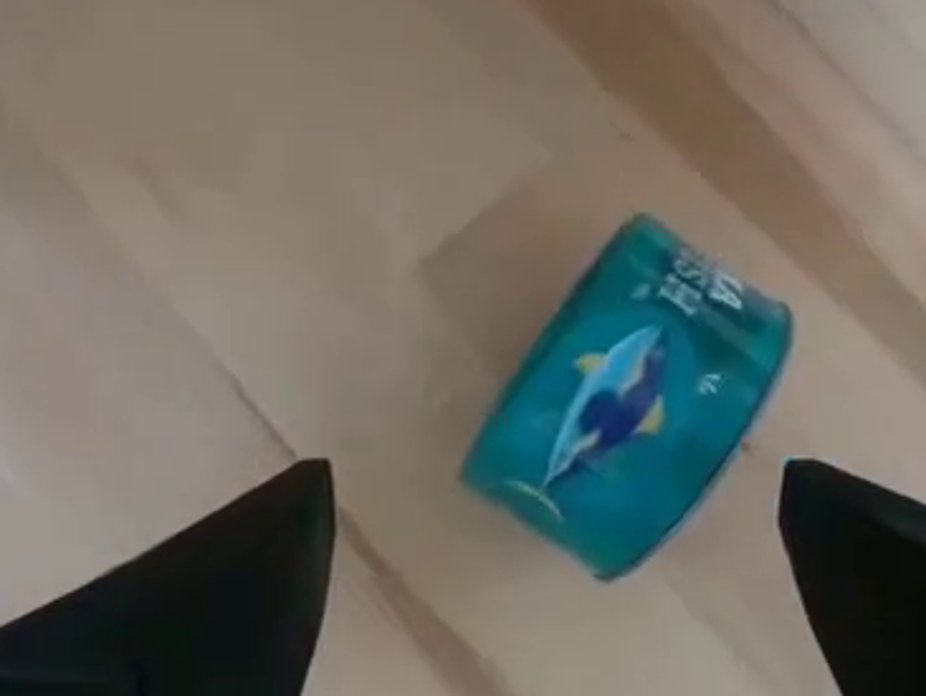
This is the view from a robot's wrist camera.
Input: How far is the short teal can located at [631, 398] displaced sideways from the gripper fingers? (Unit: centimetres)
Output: right 1.2
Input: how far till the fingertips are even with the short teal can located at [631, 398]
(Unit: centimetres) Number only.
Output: 2.5
